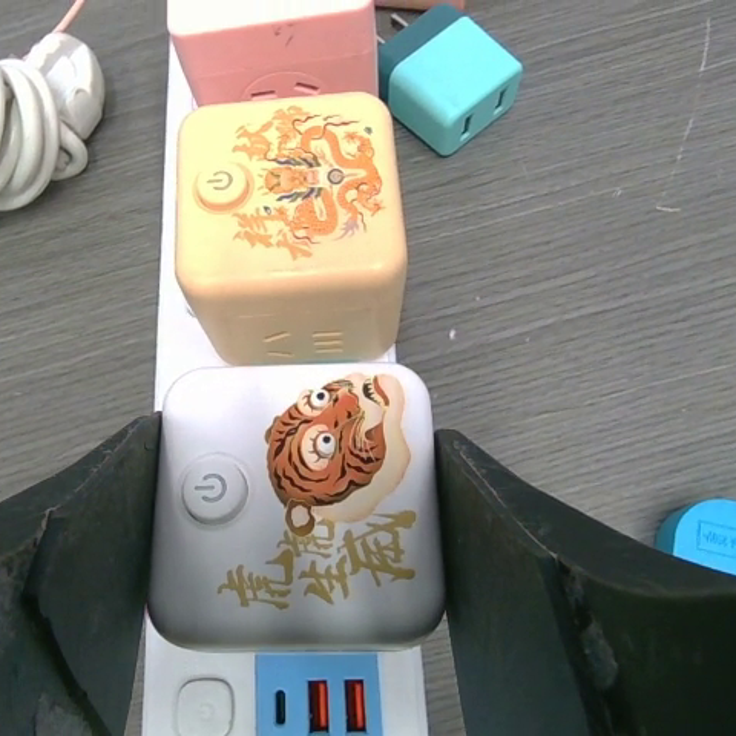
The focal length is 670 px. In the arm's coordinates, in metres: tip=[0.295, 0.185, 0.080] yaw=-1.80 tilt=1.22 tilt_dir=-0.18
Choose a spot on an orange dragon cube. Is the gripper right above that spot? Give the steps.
Orange dragon cube: at (292, 238)
Spot straight below the gripper: (298, 445)
Error right in the picture ≈ -0.002 m
Error up in the picture ≈ 0.051 m
Picture right, in the arm's axes = (cos(yaw), sin(yaw)) = (cos(-1.80), sin(-1.80)) = (-0.227, -0.974)
Picture up, in the arm's axes = (-sin(yaw), cos(yaw)) = (0.974, -0.227)
Move = error right × picture right + error up × picture up = -0.002 × (-0.227, -0.974) + 0.051 × (0.974, -0.227) = (0.050, -0.010) m
Goal = tip + move = (0.295, 0.185) + (0.050, -0.010) = (0.345, 0.175) m
Distance to move = √(0.050² + (-0.010)²) = 0.051 m
Lined up (within 0.02 m)? 0.051 ≥ 0.02, so no
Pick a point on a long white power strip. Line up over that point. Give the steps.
Long white power strip: at (170, 666)
Spot straight below the gripper: (298, 445)
Error right in the picture ≈ -0.043 m
Error up in the picture ≈ -0.050 m
Picture right, in the arm's axes = (cos(yaw), sin(yaw)) = (cos(-1.80), sin(-1.80)) = (-0.227, -0.974)
Picture up, in the arm's axes = (-sin(yaw), cos(yaw)) = (0.974, -0.227)
Move = error right × picture right + error up × picture up = -0.043 × (-0.227, -0.974) + (-0.050) × (0.974, -0.227) = (-0.039, 0.053) m
Goal = tip + move = (0.295, 0.185) + (-0.039, 0.053) = (0.256, 0.238) m
Distance to move = √((-0.039)² + 0.053²) = 0.066 m
Lined up before the move (within 0.02 m)? 0.066 ≥ 0.02, so no
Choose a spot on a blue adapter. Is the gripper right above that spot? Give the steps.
Blue adapter: at (450, 75)
Spot straight below the gripper: (298, 445)
Error right in the picture ≈ 0.048 m
Error up in the picture ≈ 0.154 m
Picture right, in the arm's axes = (cos(yaw), sin(yaw)) = (cos(-1.80), sin(-1.80)) = (-0.227, -0.974)
Picture up, in the arm's axes = (-sin(yaw), cos(yaw)) = (0.974, -0.227)
Move = error right × picture right + error up × picture up = 0.048 × (-0.227, -0.974) + 0.154 × (0.974, -0.227) = (0.139, -0.082) m
Goal = tip + move = (0.295, 0.185) + (0.139, -0.082) = (0.434, 0.103) m
Distance to move = √(0.139² + (-0.082)²) = 0.161 m
Lined up (within 0.02 m)? 0.161 ≥ 0.02, so no
